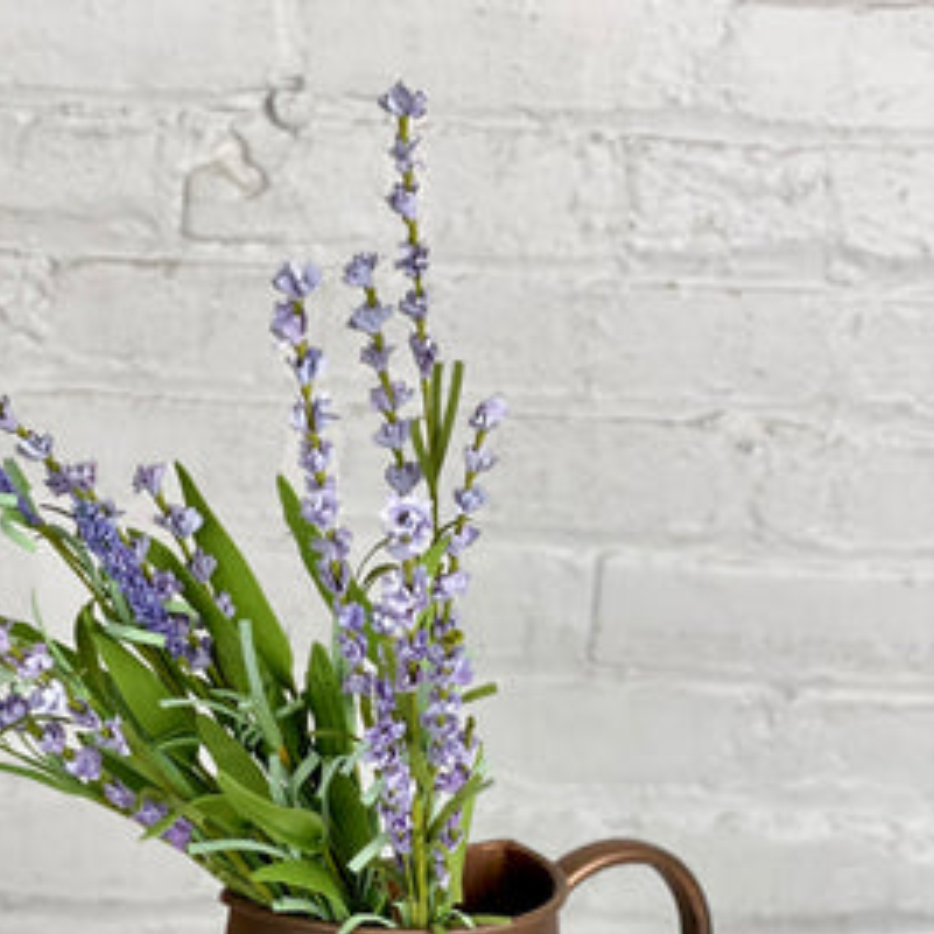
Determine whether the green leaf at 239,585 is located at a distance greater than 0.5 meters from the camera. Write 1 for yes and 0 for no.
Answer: 1
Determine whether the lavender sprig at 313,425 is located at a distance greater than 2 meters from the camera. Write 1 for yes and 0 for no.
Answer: 0
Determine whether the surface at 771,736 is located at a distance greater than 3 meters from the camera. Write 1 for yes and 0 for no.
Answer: 0
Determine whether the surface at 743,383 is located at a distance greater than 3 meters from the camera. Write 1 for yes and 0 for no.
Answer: 0
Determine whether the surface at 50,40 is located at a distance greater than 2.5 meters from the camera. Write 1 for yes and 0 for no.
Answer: 0
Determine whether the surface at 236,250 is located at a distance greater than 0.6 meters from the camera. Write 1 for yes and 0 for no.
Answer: 1
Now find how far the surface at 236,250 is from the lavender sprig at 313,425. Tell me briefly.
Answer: Roughly 0.49 meters.
